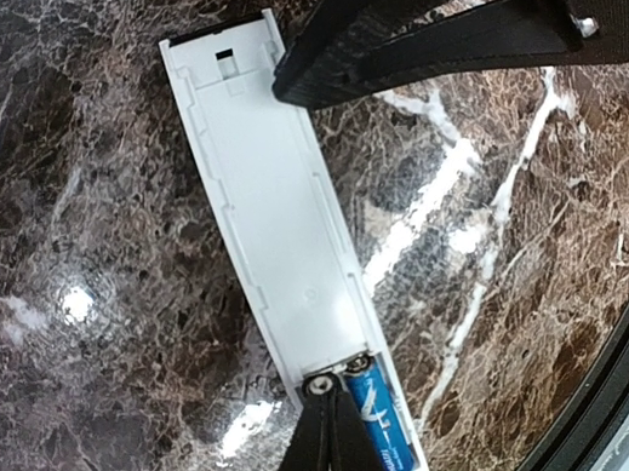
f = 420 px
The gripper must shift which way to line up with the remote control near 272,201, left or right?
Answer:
Left for the remote control near 272,201.
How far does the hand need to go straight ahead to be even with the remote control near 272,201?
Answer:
It's 2.5 centimeters.
